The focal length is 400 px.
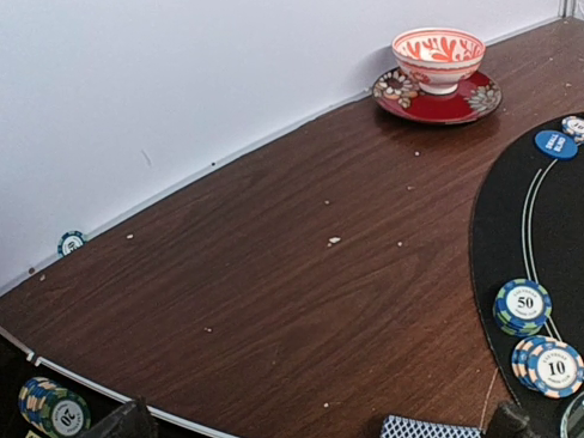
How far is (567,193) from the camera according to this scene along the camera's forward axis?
312mm

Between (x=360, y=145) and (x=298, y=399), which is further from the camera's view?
(x=360, y=145)

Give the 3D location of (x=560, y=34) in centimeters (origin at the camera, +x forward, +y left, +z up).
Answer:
(56.7, -48.4, 34.0)

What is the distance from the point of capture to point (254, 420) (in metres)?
0.242

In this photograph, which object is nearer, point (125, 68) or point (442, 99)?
point (125, 68)

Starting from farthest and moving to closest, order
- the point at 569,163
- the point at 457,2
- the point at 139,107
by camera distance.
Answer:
the point at 457,2 → the point at 139,107 → the point at 569,163

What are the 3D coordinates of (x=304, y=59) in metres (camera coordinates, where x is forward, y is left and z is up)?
(0.461, -0.014, 0.193)

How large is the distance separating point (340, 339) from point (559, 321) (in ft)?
0.524

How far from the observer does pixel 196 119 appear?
0.438 metres

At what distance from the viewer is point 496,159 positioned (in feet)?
1.204

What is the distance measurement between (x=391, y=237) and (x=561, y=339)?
0.522 feet

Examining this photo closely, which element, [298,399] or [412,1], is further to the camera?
[412,1]

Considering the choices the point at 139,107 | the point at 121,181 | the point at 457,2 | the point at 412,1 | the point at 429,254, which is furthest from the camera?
the point at 457,2

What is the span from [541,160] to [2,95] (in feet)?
1.769

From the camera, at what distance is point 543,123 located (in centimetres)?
39.0

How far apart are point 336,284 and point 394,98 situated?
27.1cm

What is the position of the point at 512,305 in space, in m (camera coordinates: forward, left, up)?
(0.241, -0.149, -0.059)

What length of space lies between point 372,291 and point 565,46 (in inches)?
22.96

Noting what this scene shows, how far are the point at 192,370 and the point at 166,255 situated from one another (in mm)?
126

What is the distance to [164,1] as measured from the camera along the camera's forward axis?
349 millimetres

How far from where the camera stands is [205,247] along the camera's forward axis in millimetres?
365

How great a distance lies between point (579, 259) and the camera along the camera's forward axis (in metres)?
0.264

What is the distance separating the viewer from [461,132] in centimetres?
41.0
